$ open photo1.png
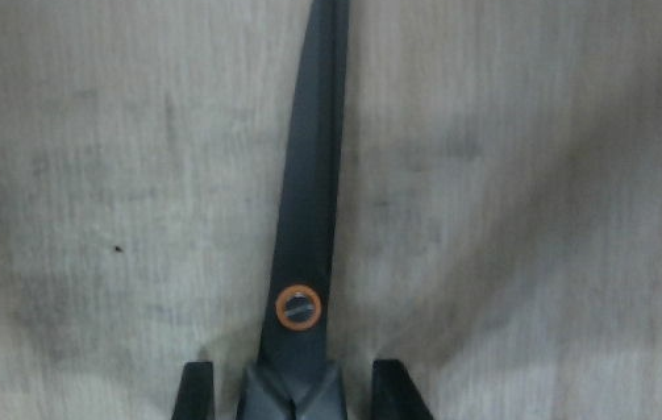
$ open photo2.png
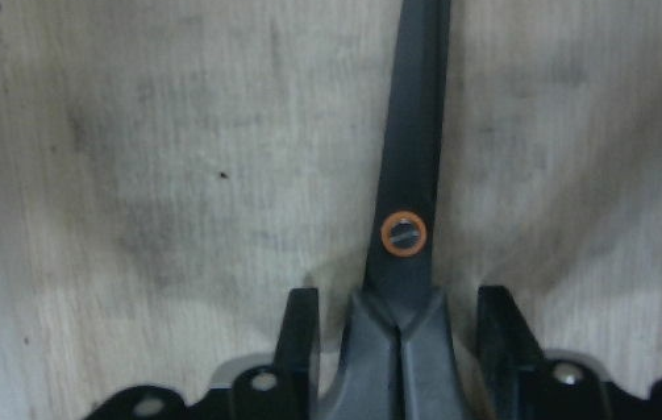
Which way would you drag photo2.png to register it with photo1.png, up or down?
Down.
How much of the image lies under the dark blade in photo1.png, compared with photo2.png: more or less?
Less.
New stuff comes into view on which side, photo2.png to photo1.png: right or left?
Right.
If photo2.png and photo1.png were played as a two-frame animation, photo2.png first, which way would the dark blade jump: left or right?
Left.
